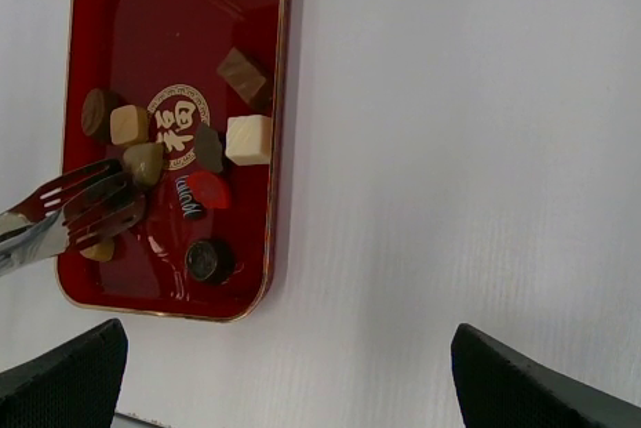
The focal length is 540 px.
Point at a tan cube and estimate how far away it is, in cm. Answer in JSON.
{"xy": [127, 119], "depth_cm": 35.1}
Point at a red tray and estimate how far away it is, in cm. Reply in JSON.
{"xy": [161, 11], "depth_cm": 35.8}
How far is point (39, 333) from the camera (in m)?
0.40
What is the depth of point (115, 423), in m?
0.37
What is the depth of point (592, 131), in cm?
24.4
